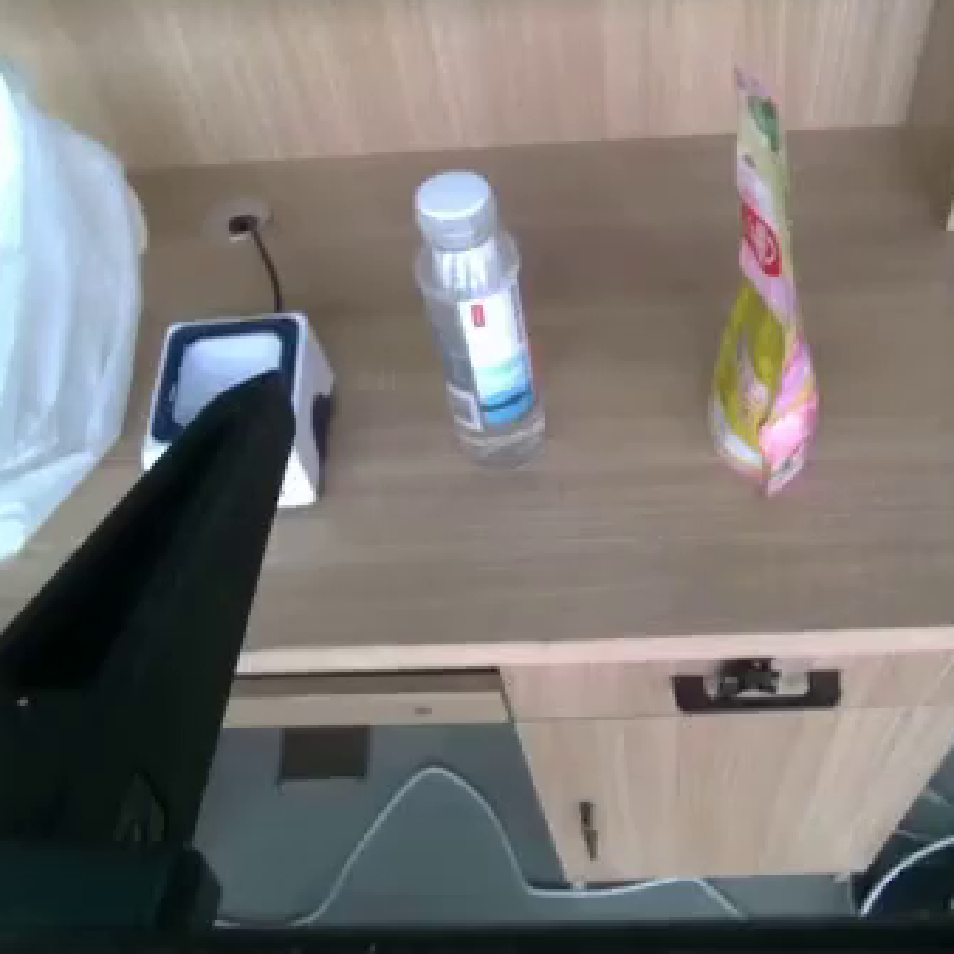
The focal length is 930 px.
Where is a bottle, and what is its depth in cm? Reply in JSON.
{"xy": [469, 263], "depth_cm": 46.6}
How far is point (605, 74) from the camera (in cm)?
76.0
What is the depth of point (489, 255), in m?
0.469
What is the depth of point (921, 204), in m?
0.748
